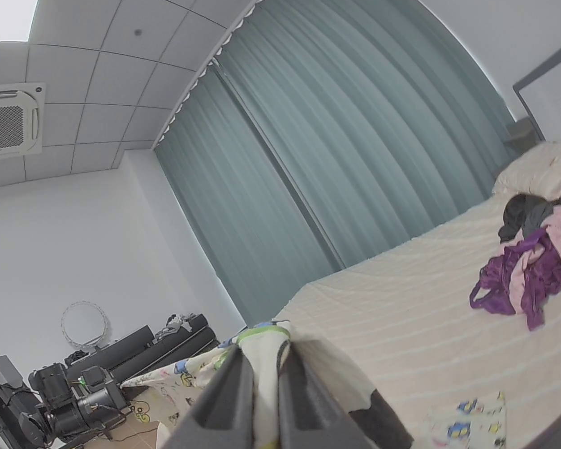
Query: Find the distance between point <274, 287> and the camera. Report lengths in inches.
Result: ~95.8 in
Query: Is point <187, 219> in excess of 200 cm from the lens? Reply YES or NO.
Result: YES
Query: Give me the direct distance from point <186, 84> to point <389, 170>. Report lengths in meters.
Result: ~2.392 m
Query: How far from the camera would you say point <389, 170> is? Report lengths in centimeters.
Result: ~163.3 cm
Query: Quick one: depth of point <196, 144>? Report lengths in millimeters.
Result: ~2560 mm
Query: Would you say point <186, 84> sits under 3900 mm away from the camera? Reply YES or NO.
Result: YES
